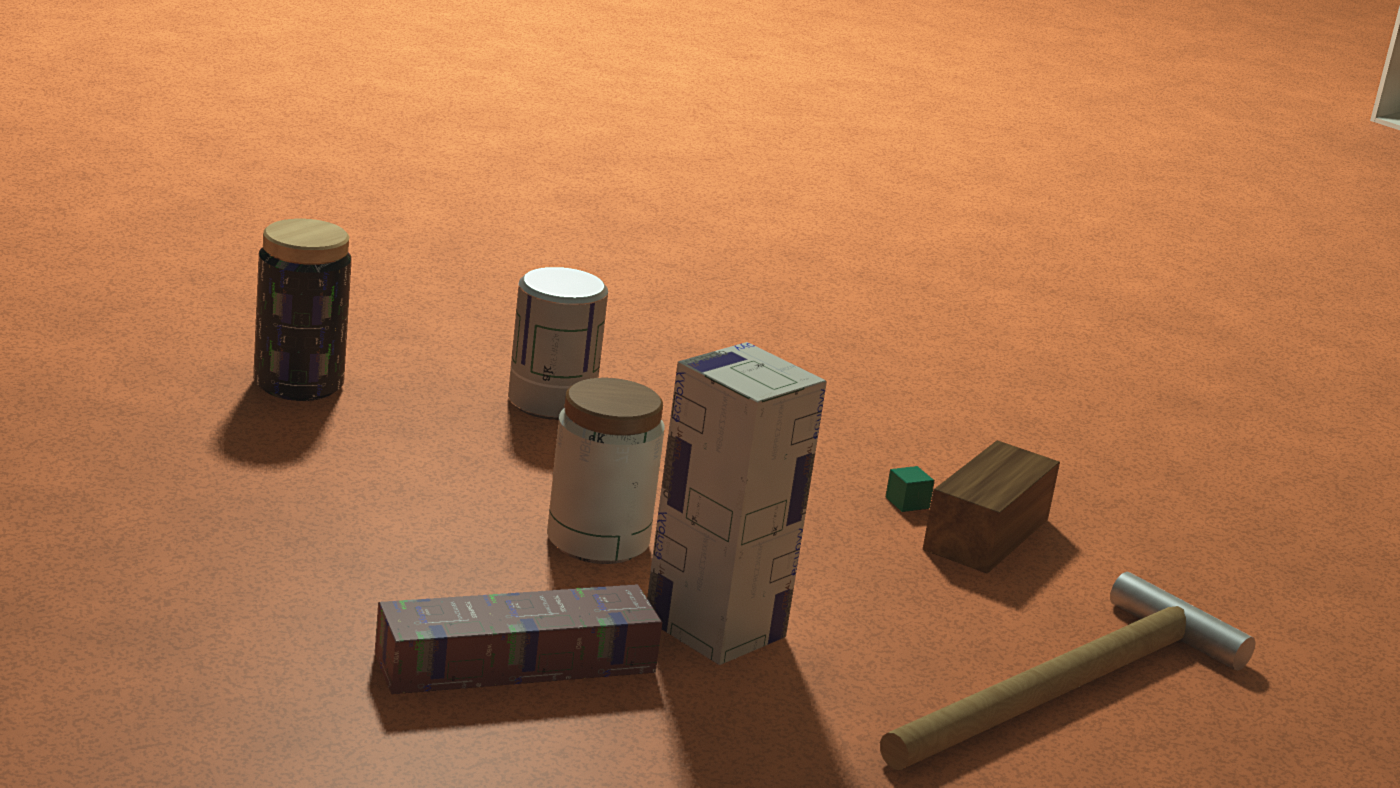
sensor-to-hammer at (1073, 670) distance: 1.49 meters.
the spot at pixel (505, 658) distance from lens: 1.41 meters.
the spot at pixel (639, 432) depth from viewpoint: 1.55 meters.
